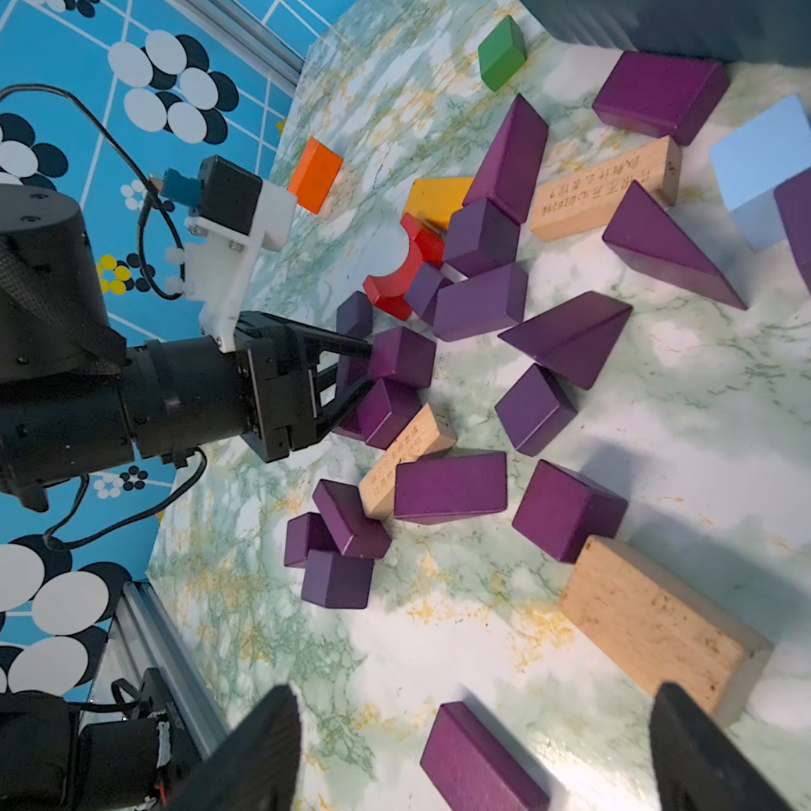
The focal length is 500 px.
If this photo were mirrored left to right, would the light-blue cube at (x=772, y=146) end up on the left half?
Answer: yes
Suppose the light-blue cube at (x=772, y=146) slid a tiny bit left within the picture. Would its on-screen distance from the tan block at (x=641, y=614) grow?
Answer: no
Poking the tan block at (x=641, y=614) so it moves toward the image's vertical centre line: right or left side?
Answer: right
